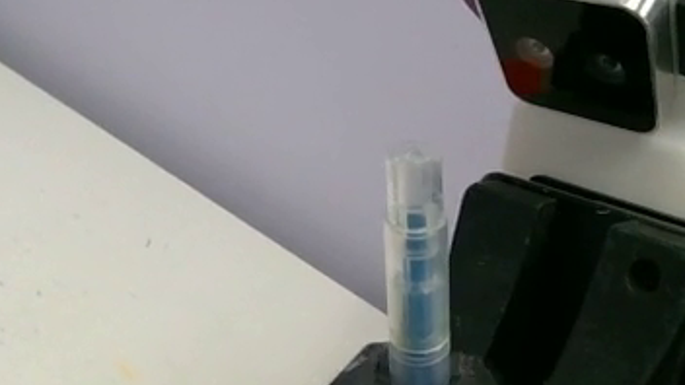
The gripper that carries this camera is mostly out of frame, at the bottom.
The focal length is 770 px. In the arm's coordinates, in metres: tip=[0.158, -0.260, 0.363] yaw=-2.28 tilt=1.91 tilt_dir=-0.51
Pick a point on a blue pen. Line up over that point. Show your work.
Blue pen: pixel (419, 304)
Going straight down, the gripper lands: below the image
Error right in the image ≈ -0.011 m
Error up in the image ≈ -0.020 m (as if seen from straight overhead; perspective puts the point's pixel above the landing spot)
Image right, in the arm's axes = (cos(yaw), sin(yaw)) = (cos(-2.28), sin(-2.28)) = (-0.651, -0.759)
Image up, in the arm's axes = (-sin(yaw), cos(yaw)) = (0.759, -0.651)
Move = error right × image right + error up × image up = -0.011 × (-0.651, -0.759) + (-0.020) × (0.759, -0.651) = (-0.008, 0.021) m
New position = tip + move = (0.158, -0.260) + (-0.008, 0.021) = (0.150, -0.239) m
Distance to move = √((-0.008)² + 0.021²) = 0.022 m
Already lined up (within 0.02 m)? 0.022 ≥ 0.02, so no
